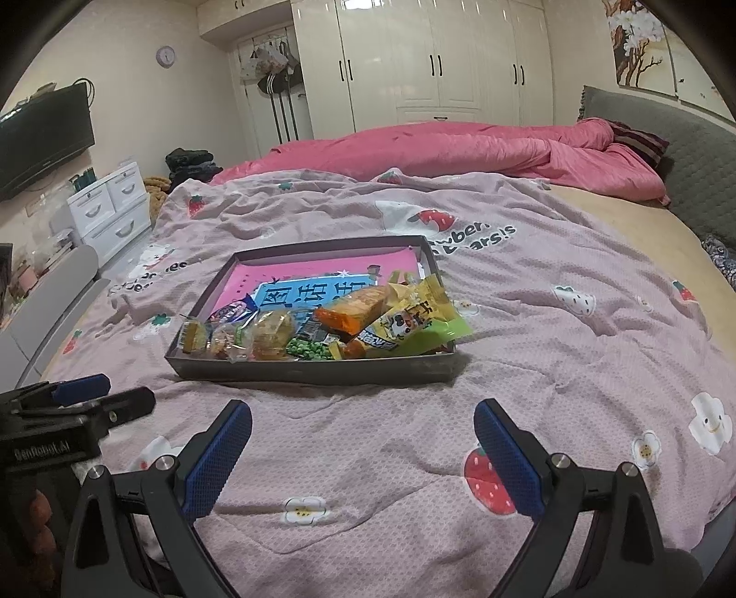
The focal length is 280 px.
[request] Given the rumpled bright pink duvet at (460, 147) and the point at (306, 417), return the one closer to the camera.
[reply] The point at (306, 417)
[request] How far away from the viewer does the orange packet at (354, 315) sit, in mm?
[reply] About 255 mm
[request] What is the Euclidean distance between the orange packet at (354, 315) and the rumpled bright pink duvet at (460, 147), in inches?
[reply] About 28.7 in
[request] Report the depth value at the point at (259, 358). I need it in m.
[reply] About 0.261 m
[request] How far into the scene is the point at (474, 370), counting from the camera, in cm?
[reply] About 23.5 cm
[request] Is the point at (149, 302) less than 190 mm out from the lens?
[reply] Nope
